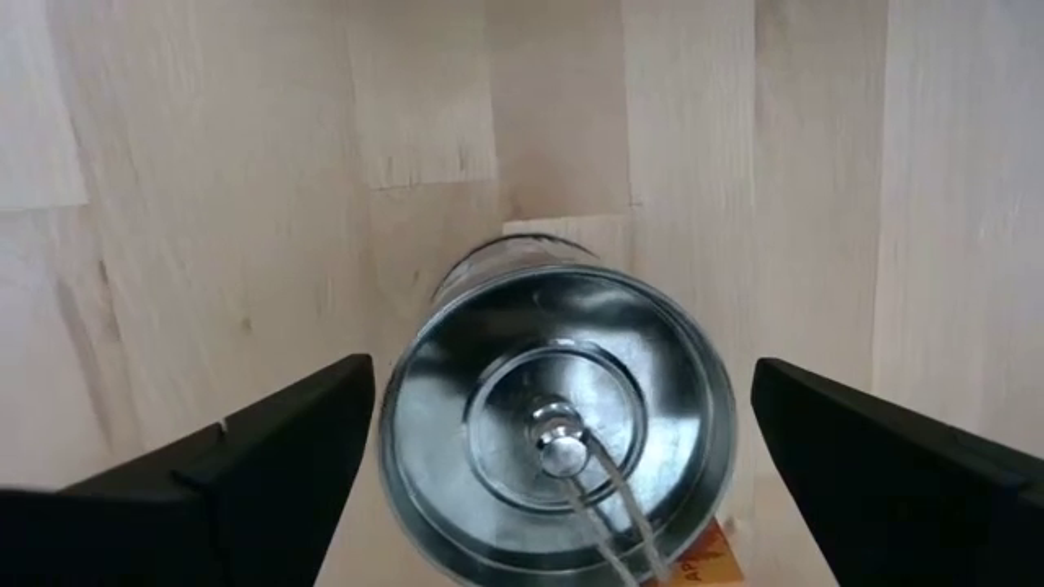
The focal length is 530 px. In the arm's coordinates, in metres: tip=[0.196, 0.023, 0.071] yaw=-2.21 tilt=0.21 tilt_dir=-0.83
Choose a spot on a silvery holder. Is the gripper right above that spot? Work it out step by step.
Silvery holder: pixel (555, 428)
Spot straight below the gripper: (572, 384)
Gap right in the image ≈ -0.004 m
Gap up in the image ≈ -0.008 m
Image right, in the arm's axes = (cos(yaw), sin(yaw)) = (cos(-2.21), sin(-2.21)) = (-0.597, -0.803)
Image up, in the arm's axes = (-sin(yaw), cos(yaw)) = (0.803, -0.597)
Move = gap right × image right + gap up × image up = -0.004 × (-0.597, -0.803) + (-0.008) × (0.803, -0.597) = (-0.004, 0.008) m
Goal = tip + move = (0.196, 0.023) + (-0.004, 0.008) = (0.192, 0.031) m
Distance to move = √((-0.004)² + 0.008²) = 0.009 m
Lined up (within 0.02 m)? 0.009 < 0.02, so yes
